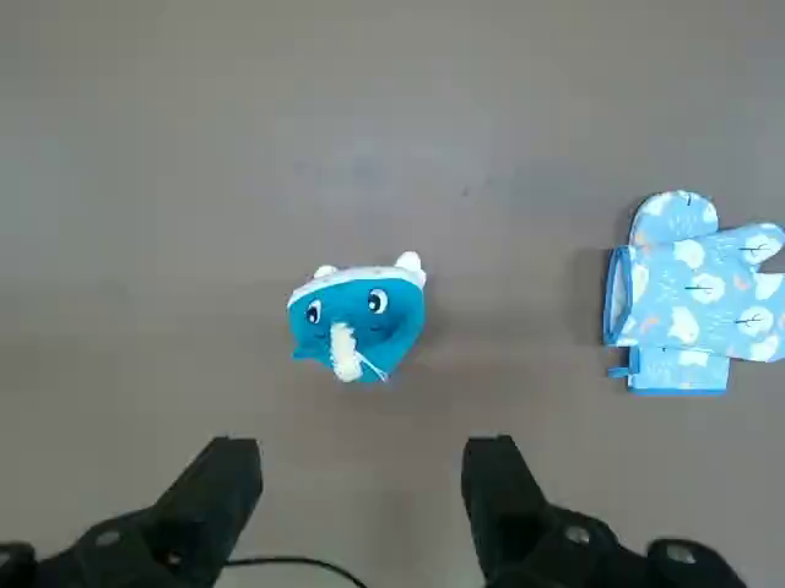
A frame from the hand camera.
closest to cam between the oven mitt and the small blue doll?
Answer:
The small blue doll
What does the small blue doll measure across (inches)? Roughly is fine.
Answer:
5 inches
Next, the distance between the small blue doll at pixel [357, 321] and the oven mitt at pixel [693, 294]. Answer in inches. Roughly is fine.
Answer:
17 inches
